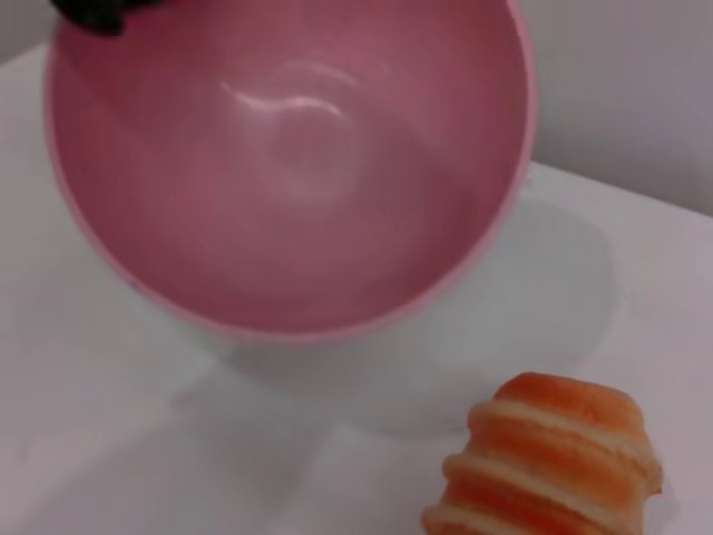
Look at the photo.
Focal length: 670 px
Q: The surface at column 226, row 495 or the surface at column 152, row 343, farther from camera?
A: surface at column 152, row 343
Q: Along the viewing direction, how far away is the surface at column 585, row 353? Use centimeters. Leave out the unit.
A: 30.8
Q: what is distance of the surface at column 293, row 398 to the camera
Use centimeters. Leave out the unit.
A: 31.1
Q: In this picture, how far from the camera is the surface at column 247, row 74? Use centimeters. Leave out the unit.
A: 29.3
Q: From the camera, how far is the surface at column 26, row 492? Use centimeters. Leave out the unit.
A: 29.2
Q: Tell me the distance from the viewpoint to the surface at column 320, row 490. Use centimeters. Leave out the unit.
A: 27.7
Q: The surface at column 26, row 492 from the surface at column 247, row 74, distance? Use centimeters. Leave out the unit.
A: 20.3
